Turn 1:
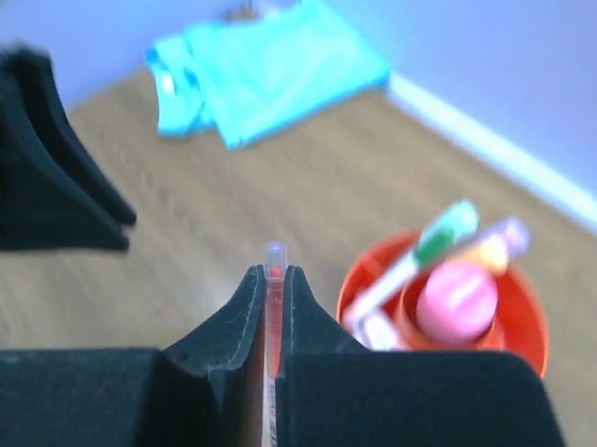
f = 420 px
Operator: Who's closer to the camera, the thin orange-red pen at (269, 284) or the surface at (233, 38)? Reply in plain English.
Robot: The thin orange-red pen at (269, 284), it seems.
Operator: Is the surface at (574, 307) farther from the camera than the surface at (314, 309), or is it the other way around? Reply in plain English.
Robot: The surface at (574, 307) lies farther out.
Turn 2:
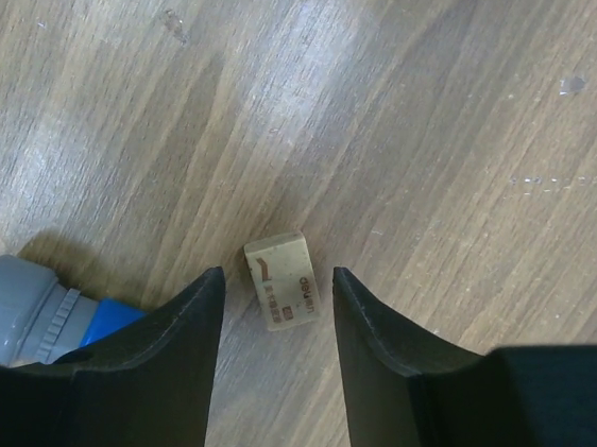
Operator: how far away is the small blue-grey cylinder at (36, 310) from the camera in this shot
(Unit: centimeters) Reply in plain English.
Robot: The depth is 12.2 cm.
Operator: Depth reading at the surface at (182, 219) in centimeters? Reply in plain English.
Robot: 15.0 cm from the camera.
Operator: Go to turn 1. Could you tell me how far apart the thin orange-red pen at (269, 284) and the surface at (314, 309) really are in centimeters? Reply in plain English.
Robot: Around 2.7 cm.
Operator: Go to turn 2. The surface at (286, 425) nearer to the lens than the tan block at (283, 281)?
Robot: no
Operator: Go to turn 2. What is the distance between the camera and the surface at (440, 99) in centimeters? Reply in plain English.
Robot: I'd say 15.6 cm.
